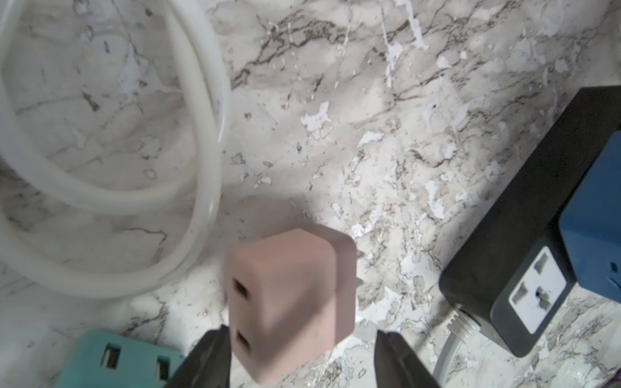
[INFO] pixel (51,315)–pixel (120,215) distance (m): 0.04
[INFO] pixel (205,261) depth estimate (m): 0.13
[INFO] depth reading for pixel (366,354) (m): 0.17
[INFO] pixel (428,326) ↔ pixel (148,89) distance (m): 0.18
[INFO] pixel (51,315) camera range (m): 0.11
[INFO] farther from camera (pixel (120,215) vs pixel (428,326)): pixel (428,326)
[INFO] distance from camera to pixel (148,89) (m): 0.10
